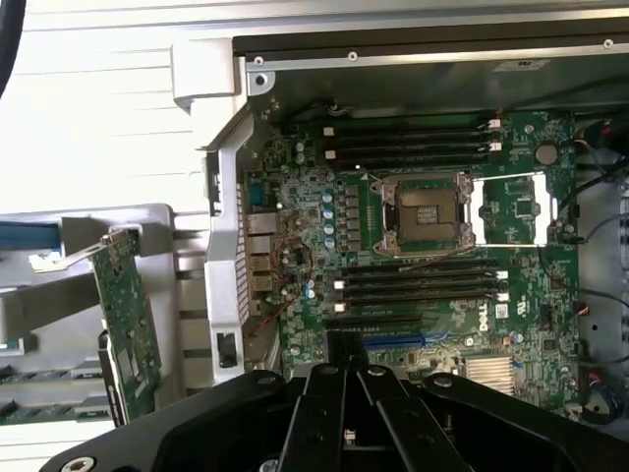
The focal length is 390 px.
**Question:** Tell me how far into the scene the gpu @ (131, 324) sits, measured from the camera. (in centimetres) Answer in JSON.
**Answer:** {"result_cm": 31.6}

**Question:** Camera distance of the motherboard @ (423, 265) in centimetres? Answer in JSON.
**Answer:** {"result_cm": 35.6}

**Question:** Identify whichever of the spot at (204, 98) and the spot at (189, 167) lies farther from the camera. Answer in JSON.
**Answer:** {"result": "spot at (189, 167)"}

